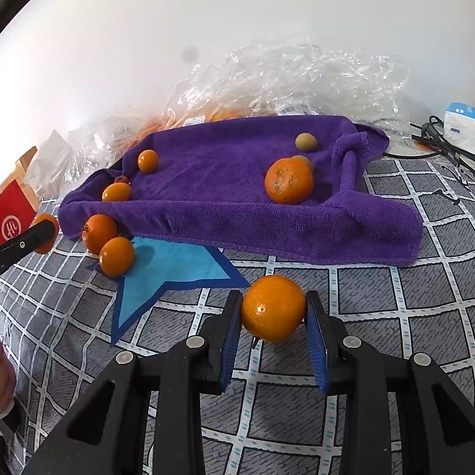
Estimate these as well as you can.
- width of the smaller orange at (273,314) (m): 0.029
